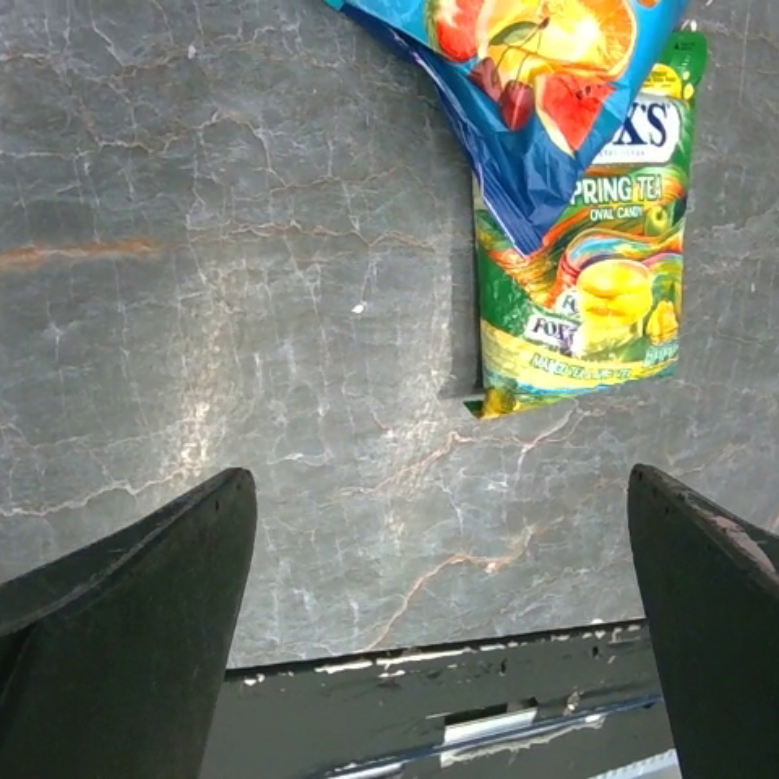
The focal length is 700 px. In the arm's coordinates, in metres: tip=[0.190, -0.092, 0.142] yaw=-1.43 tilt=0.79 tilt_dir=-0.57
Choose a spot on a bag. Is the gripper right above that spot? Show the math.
Bag: pixel (534, 64)
Spot straight below the gripper: (236, 348)
Offset right in the image ~ 0.104 m
Offset up in the image ~ 0.097 m
Image right, in the arm's axes = (cos(yaw), sin(yaw)) = (cos(-1.43), sin(-1.43)) = (0.140, -0.990)
Image up, in the arm's axes = (-sin(yaw), cos(yaw)) = (0.990, 0.140)
Move = offset right * image right + offset up * image up = 0.104 * (0.140, -0.990) + 0.097 * (0.990, 0.140) = (0.111, -0.089) m
New position = tip + move = (0.190, -0.092) + (0.111, -0.089) = (0.301, -0.181) m
Distance to move = sqrt(0.111**2 + (-0.089)**2) = 0.142 m
Lined up (within 0.02 m)? 0.142 >= 0.02, so no
